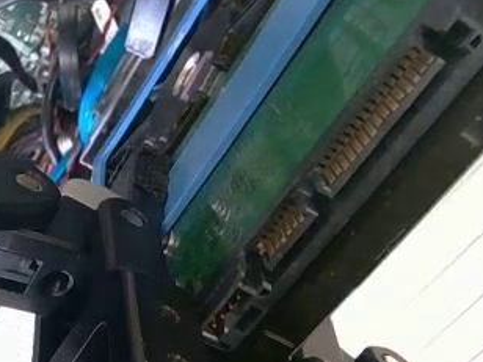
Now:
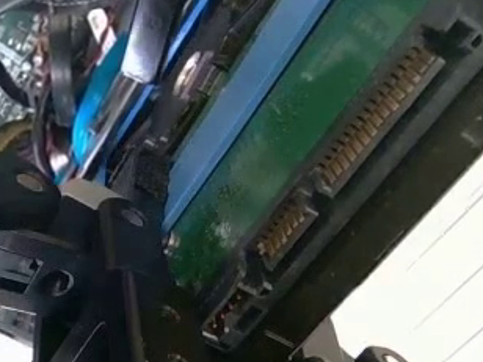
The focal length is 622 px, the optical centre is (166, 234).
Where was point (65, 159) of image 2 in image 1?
[70, 142]
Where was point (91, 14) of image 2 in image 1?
[95, 6]
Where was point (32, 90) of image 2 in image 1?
[40, 78]
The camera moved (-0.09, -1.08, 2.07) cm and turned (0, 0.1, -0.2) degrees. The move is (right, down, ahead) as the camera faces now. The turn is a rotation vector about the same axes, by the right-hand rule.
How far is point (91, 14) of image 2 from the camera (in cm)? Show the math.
Same point in image 1: (95, 6)
Lens distortion: small
Without the rotation = (95, 6) rotated by (0, -0.1, 0.2) degrees = (95, 6)
Disparity in y = 6 − 14 = -8 px, too small to triangulate
Depth ≈ 26.1 cm
